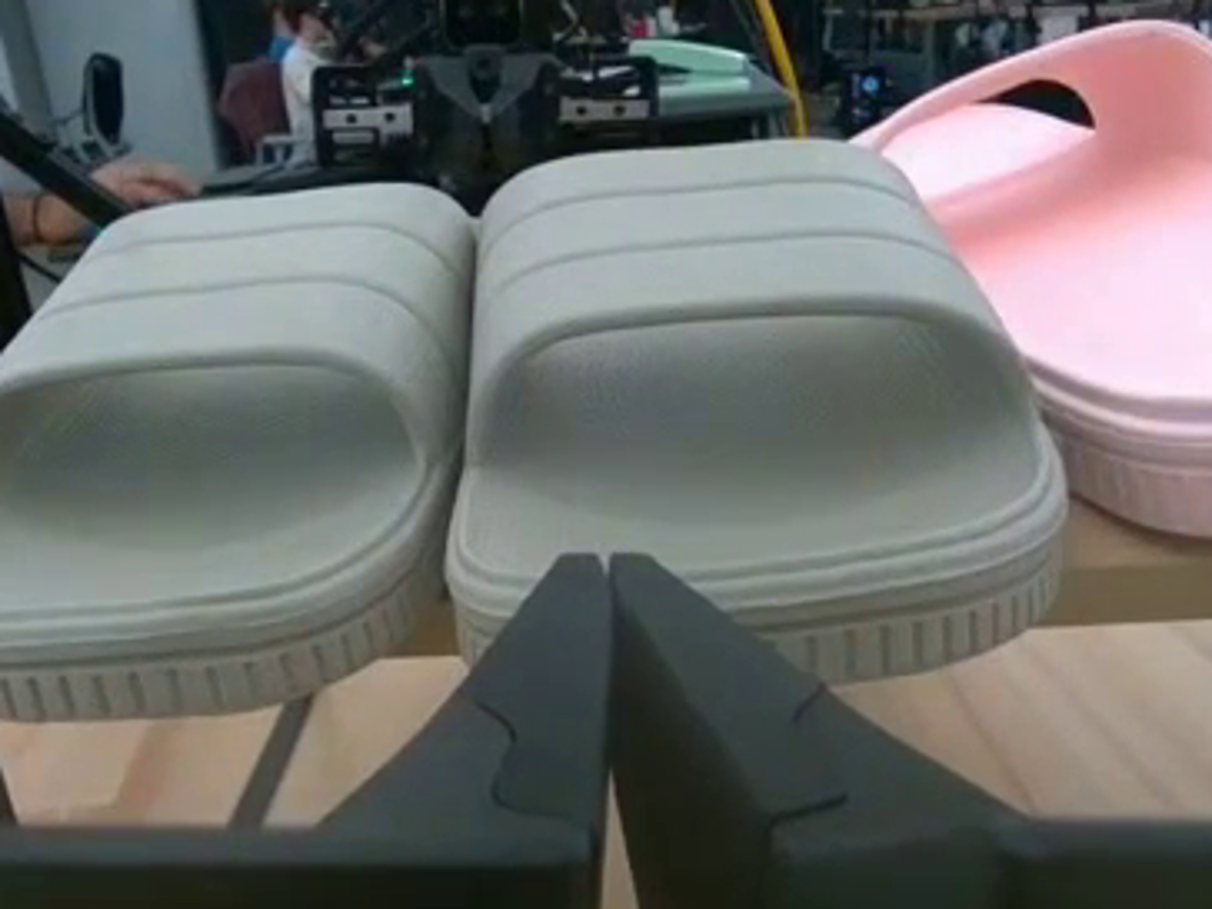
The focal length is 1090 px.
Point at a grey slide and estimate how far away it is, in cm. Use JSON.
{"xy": [757, 417], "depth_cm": 17.4}
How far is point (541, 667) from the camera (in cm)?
7.8
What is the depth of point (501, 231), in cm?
22.3
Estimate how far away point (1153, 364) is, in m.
0.19
